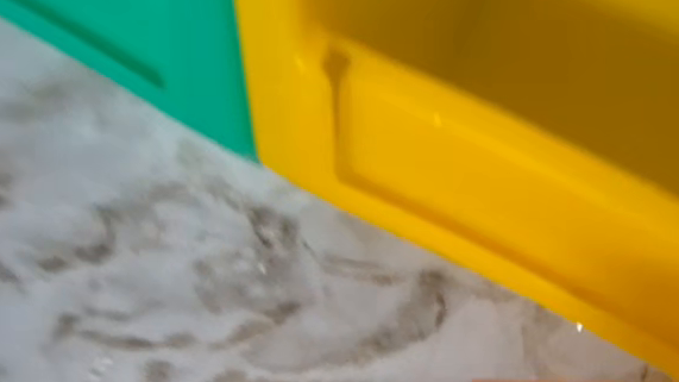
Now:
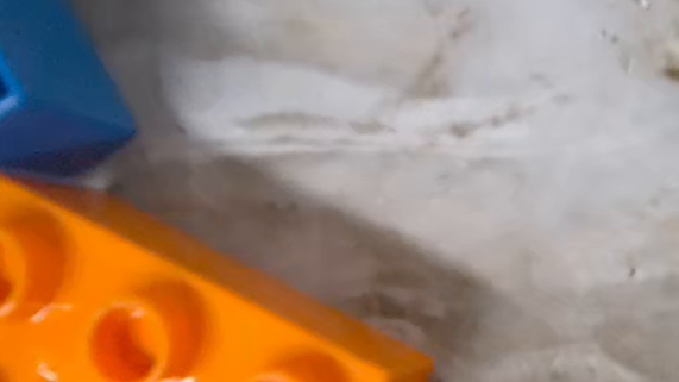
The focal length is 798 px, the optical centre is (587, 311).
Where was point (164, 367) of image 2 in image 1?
out of view
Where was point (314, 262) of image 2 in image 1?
out of view
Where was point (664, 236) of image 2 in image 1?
out of view
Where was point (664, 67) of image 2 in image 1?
out of view
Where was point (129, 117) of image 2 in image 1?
out of view
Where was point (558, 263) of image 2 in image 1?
out of view
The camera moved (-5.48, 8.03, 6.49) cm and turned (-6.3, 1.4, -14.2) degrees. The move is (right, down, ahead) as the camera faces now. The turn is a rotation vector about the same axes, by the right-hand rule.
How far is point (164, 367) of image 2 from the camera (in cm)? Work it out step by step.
In image 1: out of view, so can't triangulate
Depth by eye ≈ 8.1 cm
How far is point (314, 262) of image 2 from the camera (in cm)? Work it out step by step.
In image 1: out of view, so can't triangulate
Depth by eye ≈ 10.0 cm
